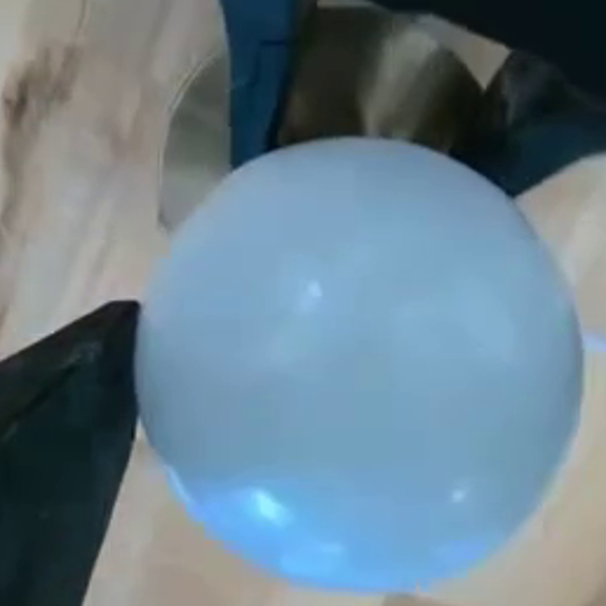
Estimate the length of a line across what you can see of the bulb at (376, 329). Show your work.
Real size ≈ 6.2 cm
Opposite edges: (258, 565), (460, 162)
Size in pixels = √((460 − 258)² + (565 − 162)²) = 451 px
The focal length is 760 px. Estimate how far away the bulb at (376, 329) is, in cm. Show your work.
Depth = focal length × real size / size in pixels = 760 × 6.2 / 451 = 10.4 cm
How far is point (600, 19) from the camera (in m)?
0.09
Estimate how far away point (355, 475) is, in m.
0.10
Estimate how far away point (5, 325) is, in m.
0.24
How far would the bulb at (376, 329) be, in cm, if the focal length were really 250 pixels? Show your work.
Depth = focal length × real size / size in pixels = 250 × 6.2 / 451 = 3.4 cm
